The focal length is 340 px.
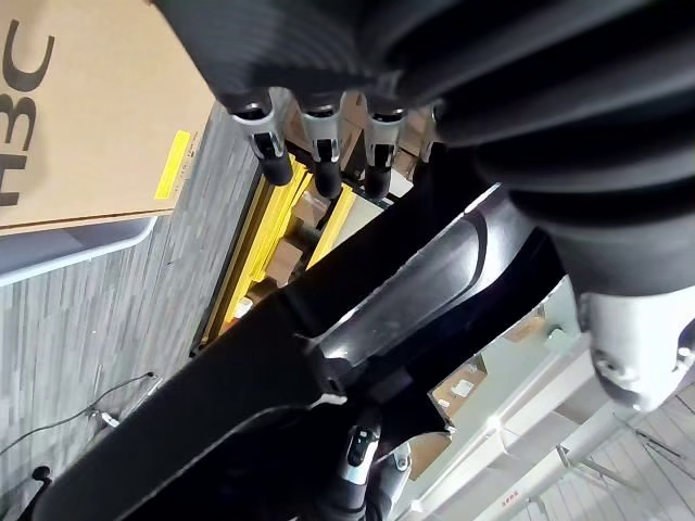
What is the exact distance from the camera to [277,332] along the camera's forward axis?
123 mm

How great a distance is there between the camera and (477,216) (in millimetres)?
159

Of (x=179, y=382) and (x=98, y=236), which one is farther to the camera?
(x=98, y=236)

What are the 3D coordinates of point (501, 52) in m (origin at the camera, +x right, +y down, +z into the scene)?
(0.013, -0.020, 0.030)

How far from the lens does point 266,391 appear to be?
0.118 meters

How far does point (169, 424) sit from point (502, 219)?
167mm

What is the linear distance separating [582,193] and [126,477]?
162 millimetres

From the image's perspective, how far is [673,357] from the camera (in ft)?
0.313

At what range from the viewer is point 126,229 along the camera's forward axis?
60.6cm

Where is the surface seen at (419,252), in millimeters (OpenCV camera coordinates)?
(24, -10, 124)

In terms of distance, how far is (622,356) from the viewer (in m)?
0.095

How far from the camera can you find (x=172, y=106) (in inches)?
18.63

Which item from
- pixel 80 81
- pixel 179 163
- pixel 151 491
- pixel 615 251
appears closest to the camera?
pixel 615 251

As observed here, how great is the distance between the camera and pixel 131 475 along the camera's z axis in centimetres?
12.1

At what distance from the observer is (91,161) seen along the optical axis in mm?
392

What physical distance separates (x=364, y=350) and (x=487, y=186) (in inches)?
4.45

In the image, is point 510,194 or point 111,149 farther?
point 111,149

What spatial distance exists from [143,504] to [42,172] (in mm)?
377

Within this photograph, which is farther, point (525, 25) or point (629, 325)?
point (629, 325)

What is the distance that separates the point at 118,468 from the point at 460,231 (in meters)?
0.169

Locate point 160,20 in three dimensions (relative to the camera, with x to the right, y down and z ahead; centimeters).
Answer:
(-22.2, -29.5, 38.4)

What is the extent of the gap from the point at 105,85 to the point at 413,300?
0.414 metres

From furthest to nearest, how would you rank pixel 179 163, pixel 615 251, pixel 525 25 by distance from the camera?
pixel 179 163
pixel 615 251
pixel 525 25
